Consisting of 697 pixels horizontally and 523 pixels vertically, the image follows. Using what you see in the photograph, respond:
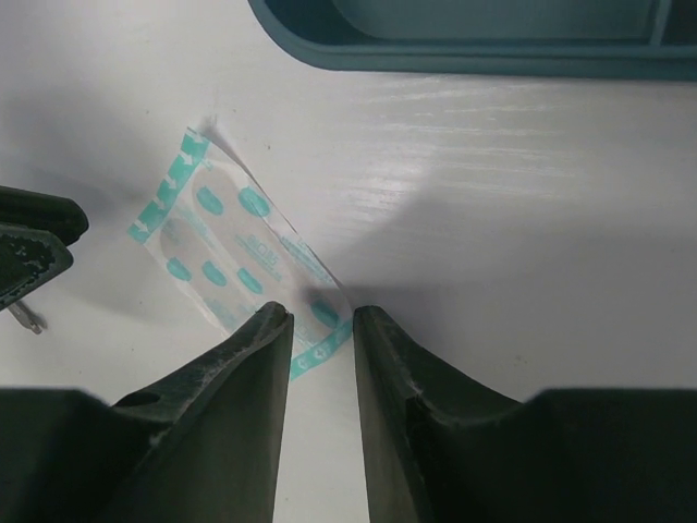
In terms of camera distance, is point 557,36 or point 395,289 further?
point 395,289

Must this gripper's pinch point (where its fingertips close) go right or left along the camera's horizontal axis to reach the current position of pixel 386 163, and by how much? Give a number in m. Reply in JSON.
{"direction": "right", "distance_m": 0.018}

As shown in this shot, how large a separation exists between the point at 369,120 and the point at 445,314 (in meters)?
0.059

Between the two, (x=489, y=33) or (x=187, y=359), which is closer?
(x=489, y=33)

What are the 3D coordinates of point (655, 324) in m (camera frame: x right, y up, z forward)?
(0.072, -0.015, 0.113)

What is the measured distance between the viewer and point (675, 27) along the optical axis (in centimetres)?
8.8

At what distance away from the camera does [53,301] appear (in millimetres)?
248

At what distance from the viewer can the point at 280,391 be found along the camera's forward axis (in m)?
0.119

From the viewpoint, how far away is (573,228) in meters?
0.113

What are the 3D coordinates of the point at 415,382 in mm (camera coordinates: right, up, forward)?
(12, -22, 85)

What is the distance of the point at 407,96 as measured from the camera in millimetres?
119

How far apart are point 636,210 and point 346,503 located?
0.156m

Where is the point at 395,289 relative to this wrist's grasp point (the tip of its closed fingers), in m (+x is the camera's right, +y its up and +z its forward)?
(0.022, 0.009, -0.006)

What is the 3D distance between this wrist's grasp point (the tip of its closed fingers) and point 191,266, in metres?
0.066

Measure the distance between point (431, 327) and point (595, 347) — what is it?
43mm

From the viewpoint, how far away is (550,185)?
0.367ft

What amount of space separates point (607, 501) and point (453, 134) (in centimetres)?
10.0

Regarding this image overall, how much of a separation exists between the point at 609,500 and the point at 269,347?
0.268 ft

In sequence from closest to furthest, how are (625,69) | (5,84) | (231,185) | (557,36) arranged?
(625,69)
(557,36)
(231,185)
(5,84)

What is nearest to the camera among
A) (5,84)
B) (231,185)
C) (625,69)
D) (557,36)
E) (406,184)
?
(625,69)

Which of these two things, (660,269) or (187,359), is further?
(187,359)

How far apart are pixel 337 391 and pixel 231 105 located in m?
0.105

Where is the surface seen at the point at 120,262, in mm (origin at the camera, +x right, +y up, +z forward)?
(-101, 0, 204)

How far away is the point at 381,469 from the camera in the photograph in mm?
87

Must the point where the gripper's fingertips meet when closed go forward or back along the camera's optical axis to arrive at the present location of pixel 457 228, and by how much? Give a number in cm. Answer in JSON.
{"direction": "back", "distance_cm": 2.3}

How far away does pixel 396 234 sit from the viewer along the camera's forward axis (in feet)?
0.445

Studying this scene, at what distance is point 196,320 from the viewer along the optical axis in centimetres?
19.4
